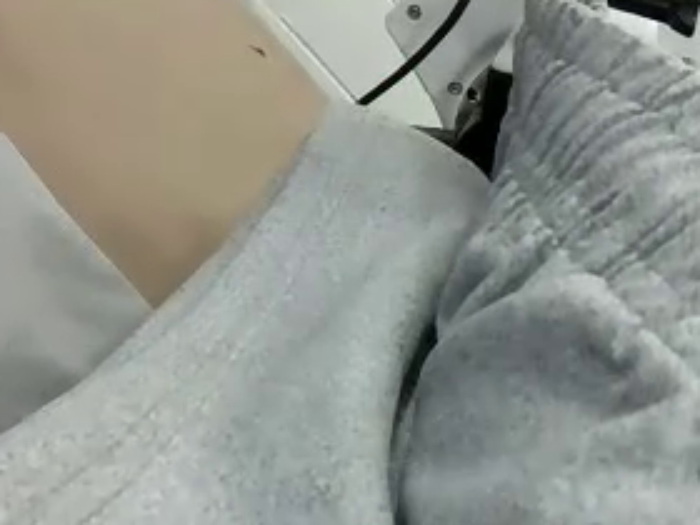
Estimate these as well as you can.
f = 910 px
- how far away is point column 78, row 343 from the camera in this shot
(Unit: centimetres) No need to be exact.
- Approx. 35 centimeters
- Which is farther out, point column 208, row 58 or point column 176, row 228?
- Point column 208, row 58
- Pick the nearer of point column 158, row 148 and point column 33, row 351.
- Point column 33, row 351
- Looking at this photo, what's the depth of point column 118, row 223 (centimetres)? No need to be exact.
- Approx. 42 centimeters
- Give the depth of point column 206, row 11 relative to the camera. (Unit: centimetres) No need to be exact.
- Approx. 70 centimeters
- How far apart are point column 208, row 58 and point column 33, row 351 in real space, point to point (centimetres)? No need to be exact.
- Approx. 35 centimeters
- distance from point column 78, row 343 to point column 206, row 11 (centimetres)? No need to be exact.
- Approx. 42 centimeters
